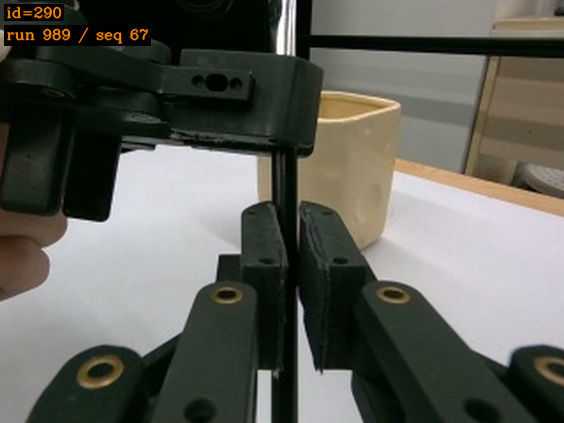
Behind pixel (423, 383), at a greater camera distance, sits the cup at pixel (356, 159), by 0.197 meters.
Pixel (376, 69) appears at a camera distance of 1.510 meters.
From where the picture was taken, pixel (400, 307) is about 0.068 meters away.
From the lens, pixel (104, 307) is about 0.242 meters away.
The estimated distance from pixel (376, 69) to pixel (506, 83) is 0.448 meters.
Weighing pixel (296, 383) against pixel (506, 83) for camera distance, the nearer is pixel (296, 383).
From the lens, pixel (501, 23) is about 1.216 meters away.
